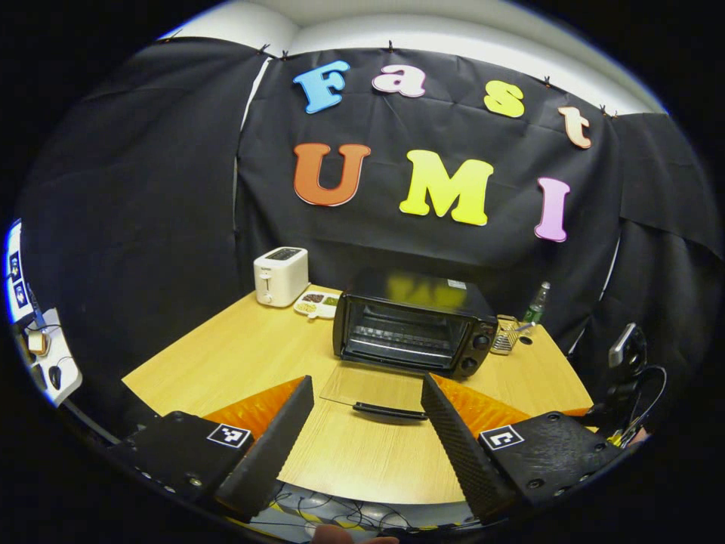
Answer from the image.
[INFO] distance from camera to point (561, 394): 0.368 meters
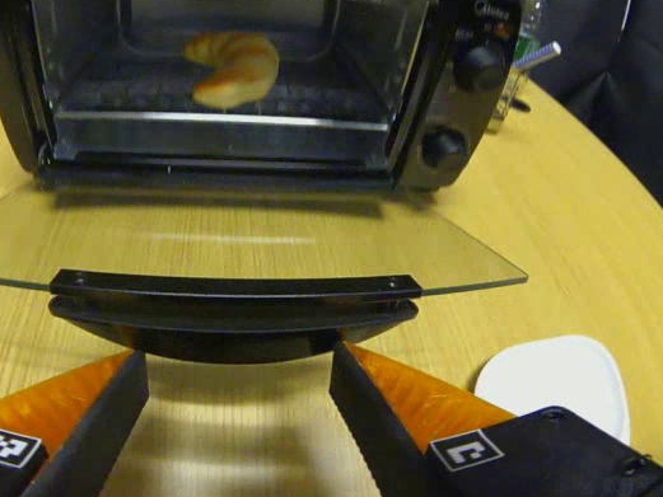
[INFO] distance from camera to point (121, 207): 0.254 meters
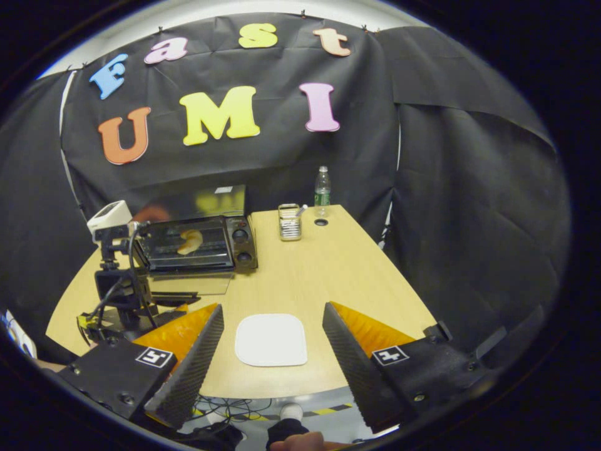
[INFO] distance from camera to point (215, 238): 0.500 meters
